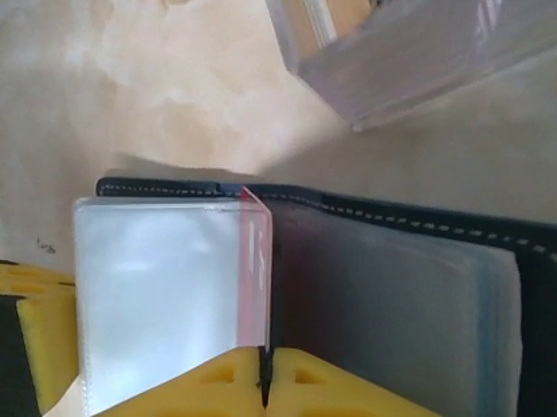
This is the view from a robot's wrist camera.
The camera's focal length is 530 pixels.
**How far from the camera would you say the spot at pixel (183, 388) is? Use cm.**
About 7.7 cm from the camera.

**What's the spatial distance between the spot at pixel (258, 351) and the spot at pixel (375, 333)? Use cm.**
4.0 cm or so.

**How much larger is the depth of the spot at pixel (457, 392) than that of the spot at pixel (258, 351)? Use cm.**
Something like 2.2 cm.

